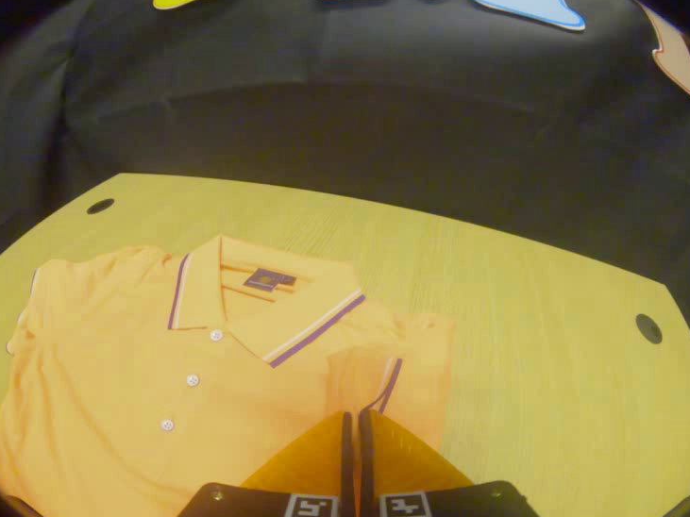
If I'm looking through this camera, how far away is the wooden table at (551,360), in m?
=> From the viewpoint of this photo, the wooden table at (551,360) is 0.196 metres away.
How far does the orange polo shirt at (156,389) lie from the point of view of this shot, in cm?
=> Looking through the camera, the orange polo shirt at (156,389) is about 15.8 centimetres away.
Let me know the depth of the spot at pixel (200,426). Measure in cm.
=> The distance from the camera to the spot at pixel (200,426) is 14.2 centimetres.
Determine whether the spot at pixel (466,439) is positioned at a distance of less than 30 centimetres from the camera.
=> yes
